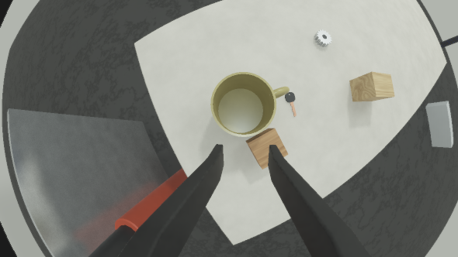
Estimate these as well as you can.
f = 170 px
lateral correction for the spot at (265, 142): right
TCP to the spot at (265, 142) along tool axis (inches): 4.7
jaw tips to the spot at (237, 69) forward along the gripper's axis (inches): 8.0
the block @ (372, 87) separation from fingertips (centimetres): 29.3
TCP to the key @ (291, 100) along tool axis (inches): 7.5
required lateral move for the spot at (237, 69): left
